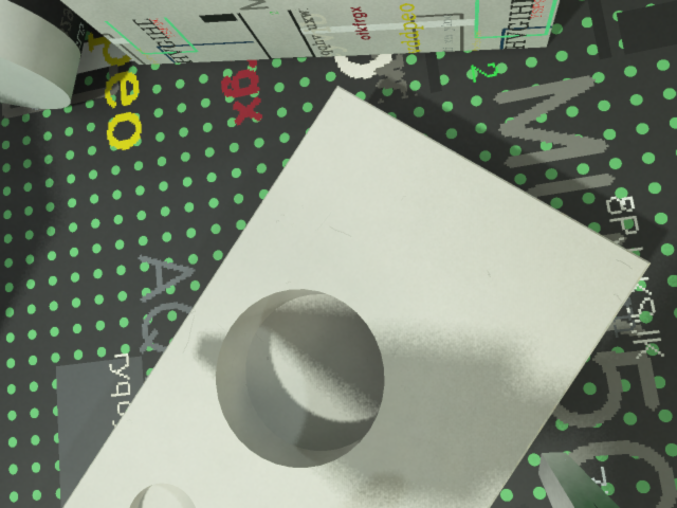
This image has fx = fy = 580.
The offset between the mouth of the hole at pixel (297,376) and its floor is 2.0 centimeters.
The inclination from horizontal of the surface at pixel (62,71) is 78°.
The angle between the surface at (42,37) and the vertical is 10°.
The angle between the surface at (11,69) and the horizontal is 90°.
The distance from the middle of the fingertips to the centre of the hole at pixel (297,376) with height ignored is 1.5 centimeters.
